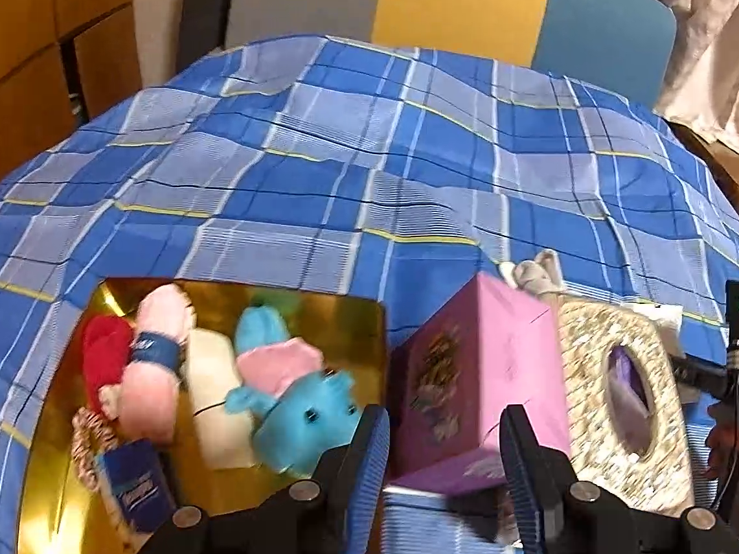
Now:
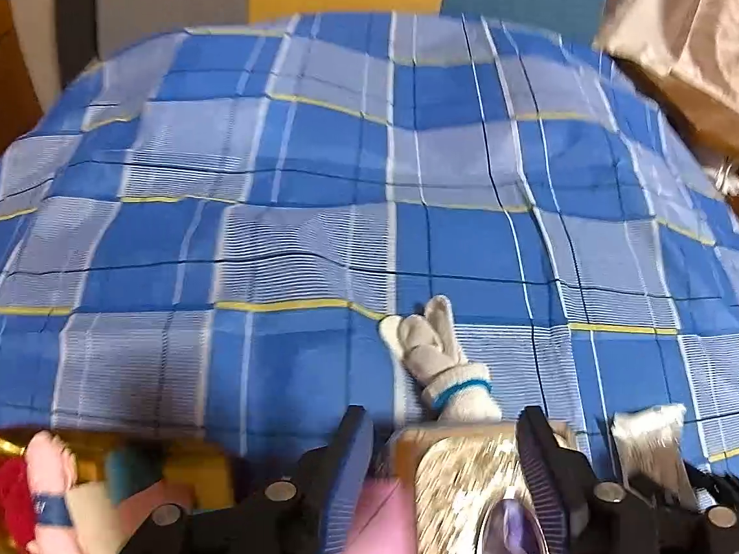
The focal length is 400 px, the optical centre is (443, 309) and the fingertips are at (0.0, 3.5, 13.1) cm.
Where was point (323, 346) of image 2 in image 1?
[455, 270]
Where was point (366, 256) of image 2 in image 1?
[486, 222]
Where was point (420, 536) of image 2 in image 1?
[562, 353]
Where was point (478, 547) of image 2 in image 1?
[605, 375]
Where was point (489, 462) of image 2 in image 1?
[608, 318]
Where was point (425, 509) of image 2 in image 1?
[565, 337]
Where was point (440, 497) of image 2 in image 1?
[576, 332]
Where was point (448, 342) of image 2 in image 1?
[555, 277]
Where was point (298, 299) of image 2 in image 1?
[436, 235]
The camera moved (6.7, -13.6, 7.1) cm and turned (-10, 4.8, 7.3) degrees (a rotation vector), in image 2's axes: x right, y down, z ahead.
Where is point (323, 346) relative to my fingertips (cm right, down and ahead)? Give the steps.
Match in image 1: (455, 270)
Lens distortion: small
With the camera's turn undone = (455, 270) rotated by (10, -4.8, -7.3) degrees = (412, 198)
Parallax in y = 198 - 346 = -148 px
Pixels from centre = 198 - 309 = -111 px
Depth = (focal length × move down - pixels from centre × move ahead) / parallax = (400 × (-13.6) - (-111) × 7.1) / (-148) = (-5440 - (-788.1)) / (-148) = -4651.9 / (-148) = 31.4 cm
Right of the camera ≈ -9.8 cm
Down from the camera ≈ 3.1 cm
Offset = (right, down, depth) - fingertips = (-9.8, 3.1, 31.4) - (0.0, 3.5, 13.1) = (-9.8, -0.4, 18.3) cm
Between the fingers? no
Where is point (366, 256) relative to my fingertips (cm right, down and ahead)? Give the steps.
Match in image 1: (486, 222)
Lens distortion: small
With the camera's turn undone = (486, 222) rotated by (10, -4.8, -7.3) degrees = (437, 143)
Parallax in y = 143 - 256 = -113 px
Pixels from centre = 143 - 309 = -166 px
Depth = (focal length × move down - pixels from centre × move ahead) / parallax = (400 × (-13.6) - (-166) × 7.1) / (-113) = (-5440 - (-1178.6)) / (-113) = -4261.4 / (-113) = 37.7 cm
Right of the camera = (x - centre x) × depth / focal length = (366 - 443) × 37.7 / 400 = -7.3 cm
Down from the camera = (y - centre y) × depth / focal length = (256 - 309) × 37.7 / 400 = -5.0 cm
Offset = (right, down, depth) - fingertips = (-7.3, -5.0, 37.7) - (0.0, 3.5, 13.1) = (-7.3, -8.5, 24.6) cm
Between the fingers? no
